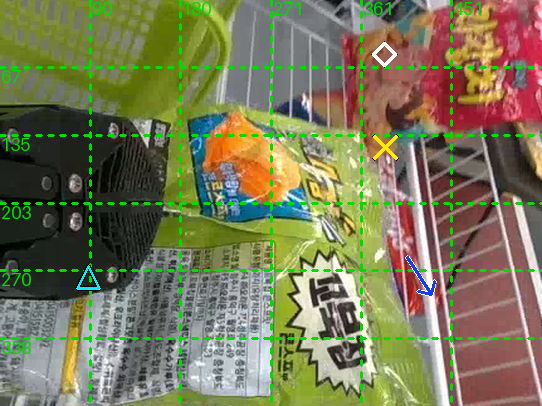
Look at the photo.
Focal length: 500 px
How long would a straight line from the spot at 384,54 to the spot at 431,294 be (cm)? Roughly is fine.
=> 25 cm.
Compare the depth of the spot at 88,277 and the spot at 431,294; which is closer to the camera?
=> The spot at 88,277.
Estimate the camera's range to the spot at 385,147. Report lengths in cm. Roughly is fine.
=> 50 cm.
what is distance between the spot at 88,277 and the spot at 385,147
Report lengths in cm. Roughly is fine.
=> 40 cm.
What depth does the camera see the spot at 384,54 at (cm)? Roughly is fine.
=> 51 cm.
